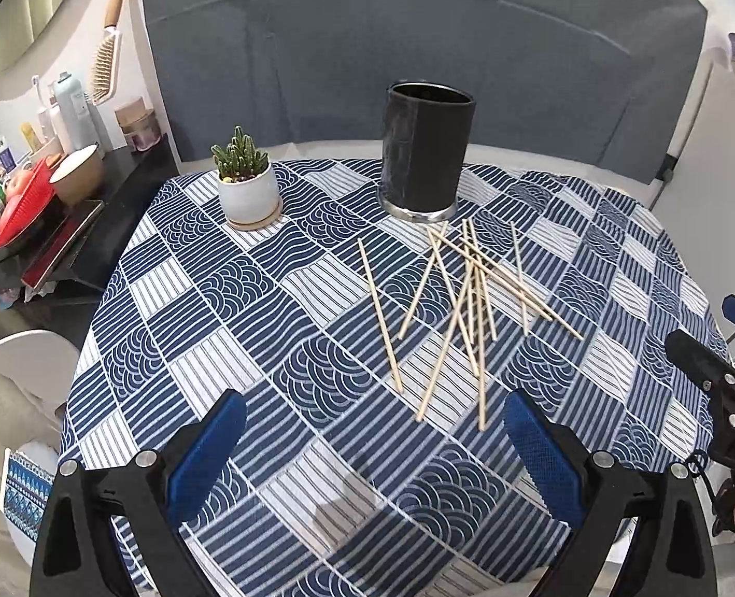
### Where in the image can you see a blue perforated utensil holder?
not in view

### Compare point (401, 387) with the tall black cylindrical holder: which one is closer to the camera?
point (401, 387)

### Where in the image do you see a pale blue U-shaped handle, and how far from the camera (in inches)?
no pale blue U-shaped handle in view

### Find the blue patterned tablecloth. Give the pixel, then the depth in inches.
(250, 328), 12 inches

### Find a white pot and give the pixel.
(247, 188)

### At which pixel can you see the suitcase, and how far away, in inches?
no suitcase in this image

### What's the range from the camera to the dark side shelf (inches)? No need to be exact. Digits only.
15

